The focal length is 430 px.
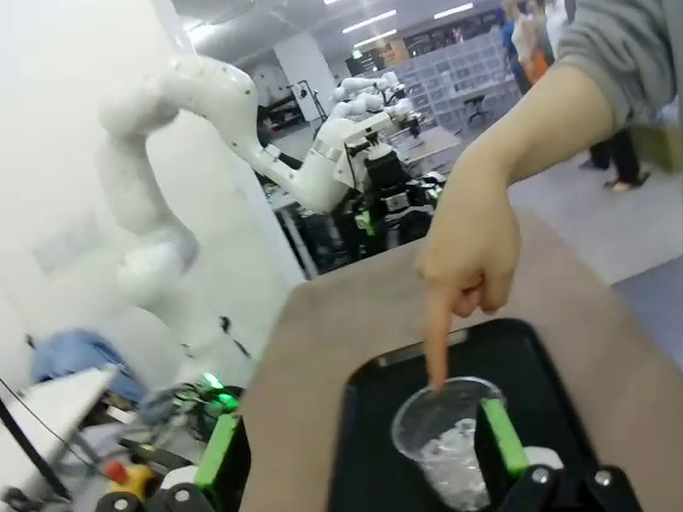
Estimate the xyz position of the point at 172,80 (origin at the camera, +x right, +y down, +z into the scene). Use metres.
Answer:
(-0.288, -0.306, 0.660)

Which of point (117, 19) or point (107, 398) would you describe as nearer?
point (117, 19)

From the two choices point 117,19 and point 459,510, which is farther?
point 117,19

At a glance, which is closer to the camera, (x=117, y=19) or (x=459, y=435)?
(x=459, y=435)

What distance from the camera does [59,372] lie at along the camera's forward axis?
76.70 inches

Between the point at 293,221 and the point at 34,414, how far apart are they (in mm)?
2297

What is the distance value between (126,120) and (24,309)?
225.8 cm

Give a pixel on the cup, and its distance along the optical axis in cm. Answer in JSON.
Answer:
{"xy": [448, 440], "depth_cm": 34.0}

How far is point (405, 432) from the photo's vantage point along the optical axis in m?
0.33

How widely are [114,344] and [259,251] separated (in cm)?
109.4

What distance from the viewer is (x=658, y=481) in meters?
0.26

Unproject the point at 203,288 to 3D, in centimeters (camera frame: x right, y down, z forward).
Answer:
(-66.3, 15.2, 198.5)

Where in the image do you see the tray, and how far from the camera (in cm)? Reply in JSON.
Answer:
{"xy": [376, 497], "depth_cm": 38.8}

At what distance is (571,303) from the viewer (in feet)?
1.77

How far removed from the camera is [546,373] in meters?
0.44

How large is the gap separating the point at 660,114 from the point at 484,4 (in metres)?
3.86

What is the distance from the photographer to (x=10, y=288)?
210.0cm

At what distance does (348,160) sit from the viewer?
2.164ft

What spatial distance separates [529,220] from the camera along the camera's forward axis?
83.4cm
